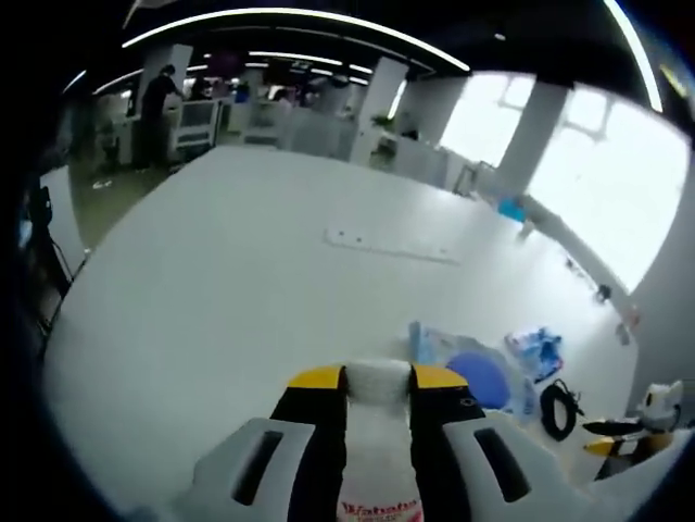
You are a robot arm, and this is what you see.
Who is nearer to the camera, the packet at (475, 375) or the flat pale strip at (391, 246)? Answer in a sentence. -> The nearer to the camera, of the packet at (475, 375) and the flat pale strip at (391, 246), is the packet.
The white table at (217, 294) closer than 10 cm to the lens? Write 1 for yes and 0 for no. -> 0
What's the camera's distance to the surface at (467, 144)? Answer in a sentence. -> Relative to the camera, the surface at (467, 144) sits at a depth of 317.7 cm.
